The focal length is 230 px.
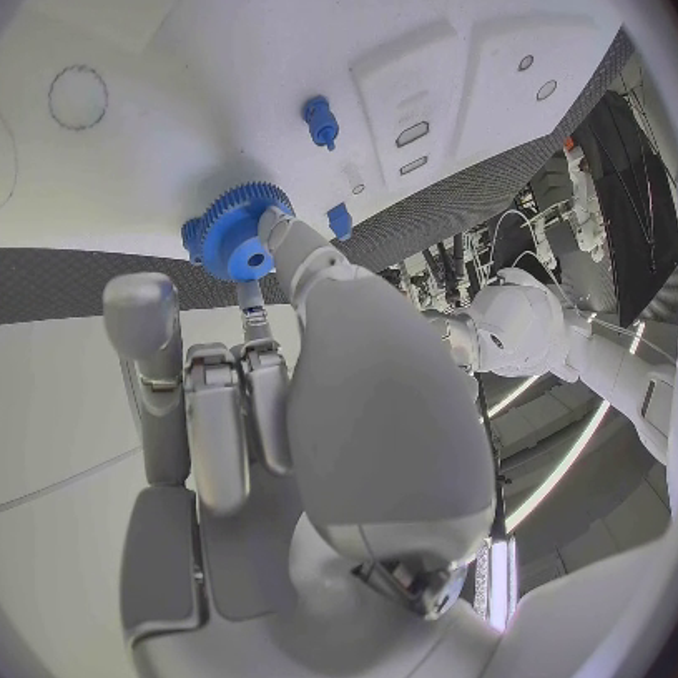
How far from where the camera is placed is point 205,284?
231 millimetres

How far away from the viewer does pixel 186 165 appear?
8.1 centimetres

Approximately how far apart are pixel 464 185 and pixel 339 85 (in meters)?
0.255

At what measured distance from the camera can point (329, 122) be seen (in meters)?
0.085

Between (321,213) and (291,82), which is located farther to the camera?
(321,213)

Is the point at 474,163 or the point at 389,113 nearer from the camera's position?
the point at 389,113

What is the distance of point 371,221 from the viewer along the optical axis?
27.5cm

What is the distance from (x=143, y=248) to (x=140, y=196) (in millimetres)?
51

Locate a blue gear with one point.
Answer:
(231,230)

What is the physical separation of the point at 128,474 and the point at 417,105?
3.390ft

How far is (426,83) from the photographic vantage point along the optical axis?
0.083m

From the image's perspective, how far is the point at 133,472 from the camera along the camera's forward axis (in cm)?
54.8

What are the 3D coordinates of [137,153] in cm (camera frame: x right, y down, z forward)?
(-8.5, -6.4, 5.8)

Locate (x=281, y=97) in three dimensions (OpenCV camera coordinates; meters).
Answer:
(-0.023, -0.086, 0.074)

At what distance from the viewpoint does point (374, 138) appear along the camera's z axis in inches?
4.58

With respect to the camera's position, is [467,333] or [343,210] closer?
[343,210]

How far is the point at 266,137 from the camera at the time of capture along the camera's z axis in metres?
0.092

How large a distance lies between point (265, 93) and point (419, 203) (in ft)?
0.823
